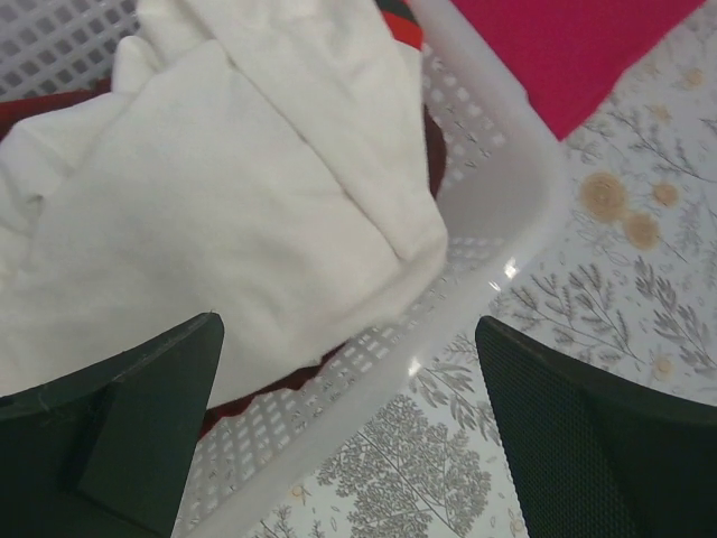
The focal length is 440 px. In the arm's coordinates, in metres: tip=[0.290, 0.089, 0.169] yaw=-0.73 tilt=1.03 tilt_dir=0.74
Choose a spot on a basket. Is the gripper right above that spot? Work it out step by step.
Basket: at (504, 195)
Going straight down, the gripper lands at: (324, 328)
Error right in the picture ≈ 0.099 m
Error up in the picture ≈ 0.074 m
Picture right, in the arm's axes = (cos(yaw), sin(yaw)) = (cos(-0.73), sin(-0.73)) = (0.745, -0.667)
Picture up, in the arm's axes = (-sin(yaw), cos(yaw)) = (0.667, 0.745)
Move = error right × picture right + error up × picture up = 0.099 × (0.745, -0.667) + 0.074 × (0.667, 0.745) = (0.123, -0.011) m
New position = tip + move = (0.290, 0.089) + (0.123, -0.011) = (0.413, 0.078) m
Length of the move = √(0.123² + (-0.011)²) = 0.123 m
Lined up (within 0.02 m)? 0.123 ≥ 0.02, so no
